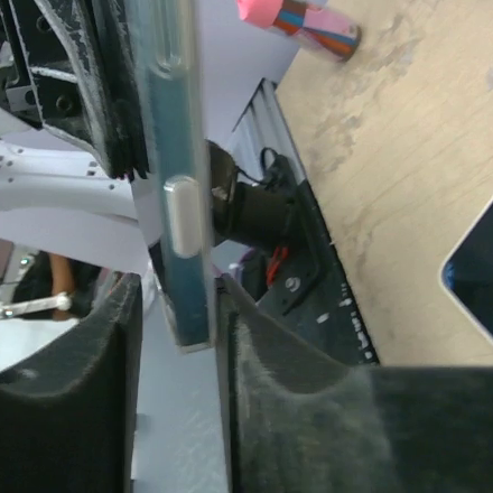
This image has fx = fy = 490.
the phone seen at <176, 168> separation from fingertips (cm): 6
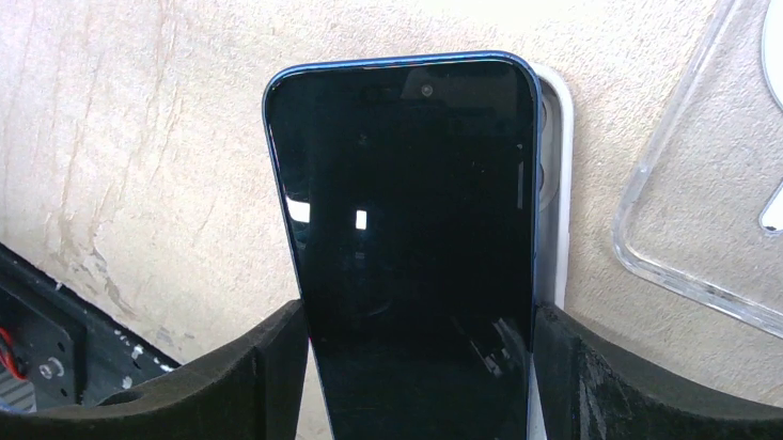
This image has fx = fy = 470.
the white-rimmed phone case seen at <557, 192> separation from fingertips (cm): 6
